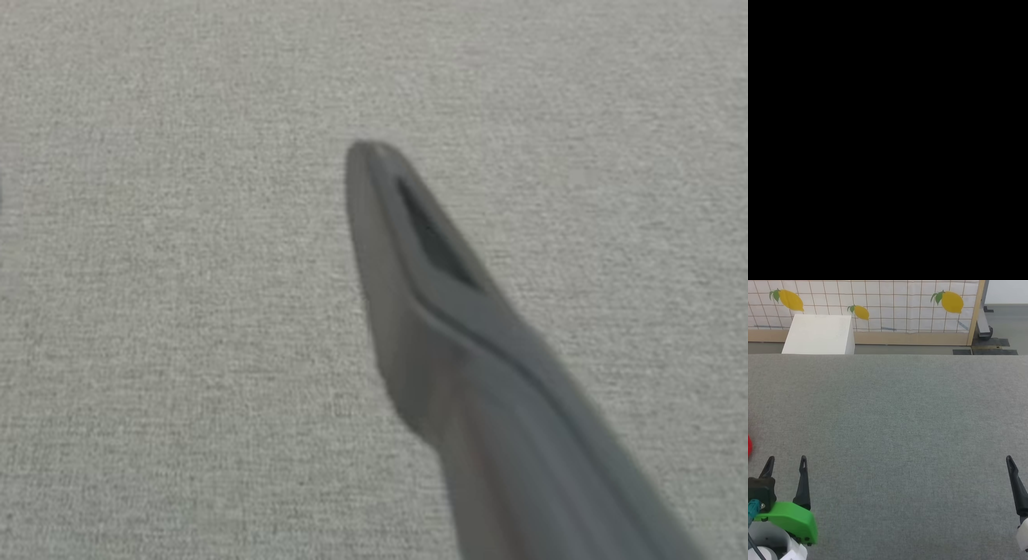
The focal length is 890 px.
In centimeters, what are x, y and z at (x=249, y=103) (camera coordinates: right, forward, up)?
(-4.9, 35.1, 7.1)

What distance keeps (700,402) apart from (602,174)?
0.304 feet

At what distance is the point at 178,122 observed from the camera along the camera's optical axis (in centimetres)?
33.9

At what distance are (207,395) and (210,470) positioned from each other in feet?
0.076

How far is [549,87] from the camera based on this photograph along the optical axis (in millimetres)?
376

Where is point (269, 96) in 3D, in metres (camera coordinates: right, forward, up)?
(-0.041, 0.356, 0.075)

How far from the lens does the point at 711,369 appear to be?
0.955ft

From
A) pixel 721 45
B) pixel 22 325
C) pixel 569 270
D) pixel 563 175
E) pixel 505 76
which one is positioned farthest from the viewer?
pixel 721 45

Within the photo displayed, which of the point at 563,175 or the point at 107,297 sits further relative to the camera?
the point at 563,175

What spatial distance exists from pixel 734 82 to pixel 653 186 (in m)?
0.084

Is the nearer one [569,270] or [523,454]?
[523,454]

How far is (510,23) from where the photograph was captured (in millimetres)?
412

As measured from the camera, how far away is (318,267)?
0.296 meters

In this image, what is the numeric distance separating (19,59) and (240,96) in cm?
10.6

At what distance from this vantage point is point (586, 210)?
32.8cm

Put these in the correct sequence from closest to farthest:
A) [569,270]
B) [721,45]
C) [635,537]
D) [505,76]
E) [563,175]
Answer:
1. [635,537]
2. [569,270]
3. [563,175]
4. [505,76]
5. [721,45]

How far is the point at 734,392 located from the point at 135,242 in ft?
0.595

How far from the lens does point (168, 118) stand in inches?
13.38

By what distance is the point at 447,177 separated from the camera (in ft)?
1.086

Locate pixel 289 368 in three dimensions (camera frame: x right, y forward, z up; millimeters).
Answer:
(-26, 271, -26)

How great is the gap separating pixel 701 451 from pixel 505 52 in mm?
188

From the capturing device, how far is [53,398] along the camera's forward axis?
0.833 feet
